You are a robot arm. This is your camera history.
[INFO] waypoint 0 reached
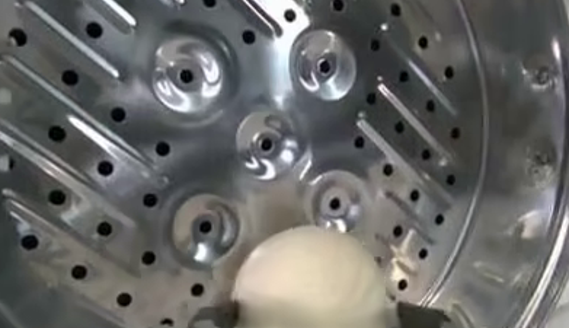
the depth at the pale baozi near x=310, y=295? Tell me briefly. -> Roughly 230 millimetres from the viewpoint.
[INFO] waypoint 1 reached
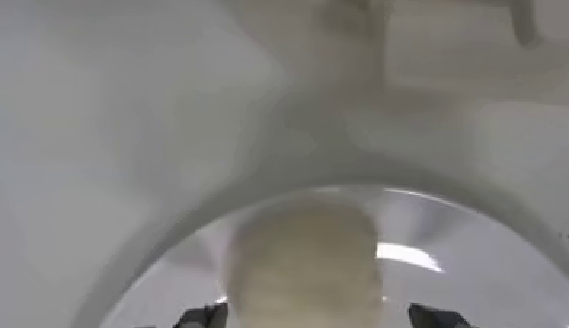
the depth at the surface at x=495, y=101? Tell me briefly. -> The surface at x=495, y=101 sits about 295 millimetres away.
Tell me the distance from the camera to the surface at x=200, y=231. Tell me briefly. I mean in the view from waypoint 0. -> About 239 millimetres from the camera.
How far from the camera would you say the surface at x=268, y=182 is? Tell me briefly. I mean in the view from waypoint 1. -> Somewhere near 277 millimetres.
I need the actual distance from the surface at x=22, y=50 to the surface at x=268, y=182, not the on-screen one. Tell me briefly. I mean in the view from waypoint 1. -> My estimate is 161 millimetres.
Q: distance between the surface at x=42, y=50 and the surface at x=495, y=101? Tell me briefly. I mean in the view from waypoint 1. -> Roughly 273 millimetres in a straight line.
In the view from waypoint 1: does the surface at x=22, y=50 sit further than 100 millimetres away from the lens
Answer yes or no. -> yes
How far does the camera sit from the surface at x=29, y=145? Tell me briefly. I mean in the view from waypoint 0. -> It's about 208 millimetres away.
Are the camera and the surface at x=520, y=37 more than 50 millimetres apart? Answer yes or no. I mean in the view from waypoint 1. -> yes
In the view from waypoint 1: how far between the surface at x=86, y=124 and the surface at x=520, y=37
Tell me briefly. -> I'd say 238 millimetres.
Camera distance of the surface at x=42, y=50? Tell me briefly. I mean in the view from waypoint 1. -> 284 millimetres, roughly.
